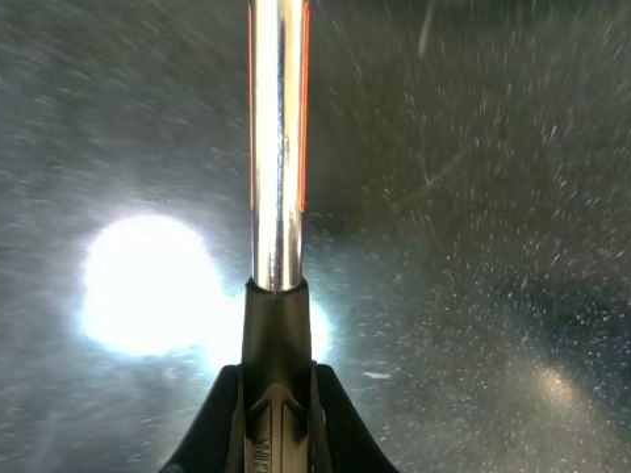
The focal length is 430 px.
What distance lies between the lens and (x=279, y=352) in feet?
0.271

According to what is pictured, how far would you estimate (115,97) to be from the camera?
0.636 feet

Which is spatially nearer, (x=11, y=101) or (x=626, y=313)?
(x=11, y=101)

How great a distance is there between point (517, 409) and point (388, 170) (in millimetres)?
135

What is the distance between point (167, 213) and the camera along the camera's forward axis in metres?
0.200

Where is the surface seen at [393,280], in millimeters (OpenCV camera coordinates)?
(37, 21, 211)

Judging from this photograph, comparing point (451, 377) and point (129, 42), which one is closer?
point (129, 42)

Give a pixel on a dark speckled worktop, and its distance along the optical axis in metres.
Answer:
(540, 196), 0.211 metres

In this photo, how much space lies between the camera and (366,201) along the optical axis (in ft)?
0.676

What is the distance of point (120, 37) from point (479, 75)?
16.6cm

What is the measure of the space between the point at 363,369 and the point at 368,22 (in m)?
0.163

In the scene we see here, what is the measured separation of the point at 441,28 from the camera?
0.201 m

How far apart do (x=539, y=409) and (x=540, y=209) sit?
99mm

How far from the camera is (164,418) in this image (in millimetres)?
211

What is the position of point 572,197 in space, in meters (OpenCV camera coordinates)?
(0.119, -0.018, 0.212)

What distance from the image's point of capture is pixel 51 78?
19.1 centimetres

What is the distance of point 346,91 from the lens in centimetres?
20.0
